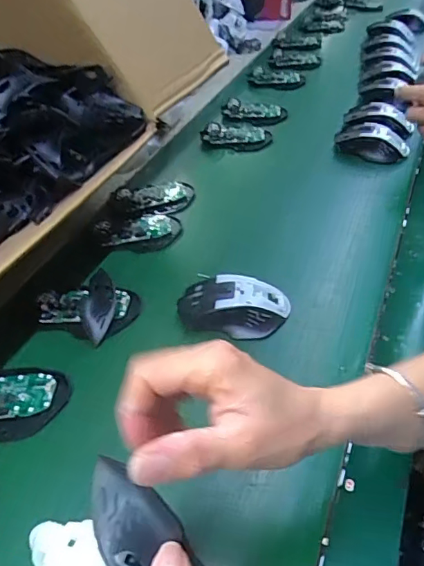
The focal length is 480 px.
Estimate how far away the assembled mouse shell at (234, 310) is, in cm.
50.7
